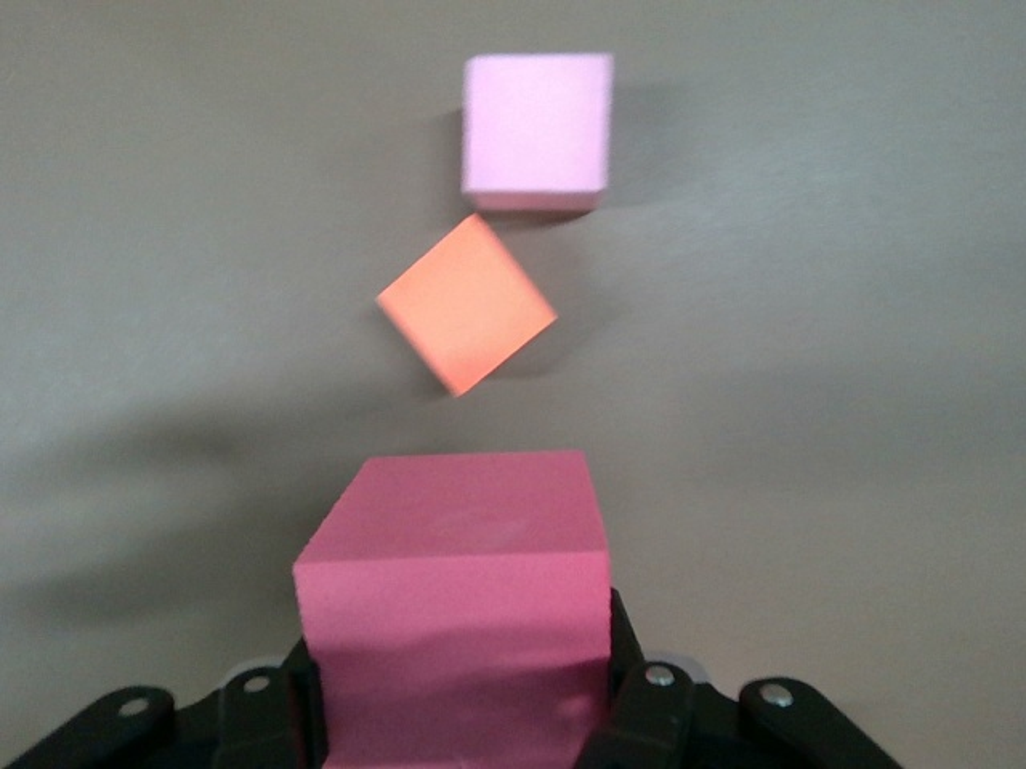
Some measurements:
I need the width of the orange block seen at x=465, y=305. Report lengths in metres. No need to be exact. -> 0.06m
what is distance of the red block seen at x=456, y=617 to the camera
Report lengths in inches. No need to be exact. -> 4in
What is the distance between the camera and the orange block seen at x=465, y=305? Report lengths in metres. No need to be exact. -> 0.29m
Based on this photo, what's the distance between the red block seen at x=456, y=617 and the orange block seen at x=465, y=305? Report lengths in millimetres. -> 192mm
